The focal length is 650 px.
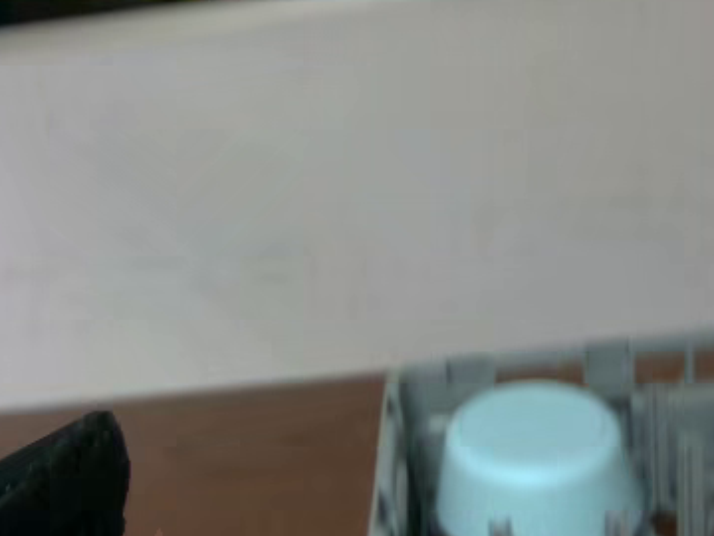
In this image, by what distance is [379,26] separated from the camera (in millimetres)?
569

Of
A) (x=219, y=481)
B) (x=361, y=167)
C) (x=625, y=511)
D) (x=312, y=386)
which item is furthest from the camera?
(x=312, y=386)

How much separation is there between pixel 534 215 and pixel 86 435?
0.558 meters

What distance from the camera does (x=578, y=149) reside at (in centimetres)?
58.1

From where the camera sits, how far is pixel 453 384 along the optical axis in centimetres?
44.4

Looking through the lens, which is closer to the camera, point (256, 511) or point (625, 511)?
point (625, 511)

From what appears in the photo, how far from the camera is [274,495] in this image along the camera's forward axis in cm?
50.7

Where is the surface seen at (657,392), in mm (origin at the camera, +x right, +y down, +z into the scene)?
(207, 86, 428)

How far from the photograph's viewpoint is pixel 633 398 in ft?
1.414

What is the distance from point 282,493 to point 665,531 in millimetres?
272

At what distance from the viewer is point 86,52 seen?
0.606 meters

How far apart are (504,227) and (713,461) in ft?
0.897

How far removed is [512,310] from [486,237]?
81 mm

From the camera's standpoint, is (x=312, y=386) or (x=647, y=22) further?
(x=312, y=386)

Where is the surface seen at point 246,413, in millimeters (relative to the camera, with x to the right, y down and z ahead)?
(-102, 138, 635)

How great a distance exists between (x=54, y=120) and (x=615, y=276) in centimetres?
55.9

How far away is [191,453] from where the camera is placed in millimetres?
585

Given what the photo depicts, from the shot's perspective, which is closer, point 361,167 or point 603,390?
point 603,390

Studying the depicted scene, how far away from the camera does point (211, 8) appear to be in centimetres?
58.8

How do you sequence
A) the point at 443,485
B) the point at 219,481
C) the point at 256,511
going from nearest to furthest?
1. the point at 443,485
2. the point at 256,511
3. the point at 219,481

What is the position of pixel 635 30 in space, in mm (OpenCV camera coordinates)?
(251, -213, 543)

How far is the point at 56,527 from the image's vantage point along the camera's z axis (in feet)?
0.280

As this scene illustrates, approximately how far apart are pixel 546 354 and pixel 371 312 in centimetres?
24.7
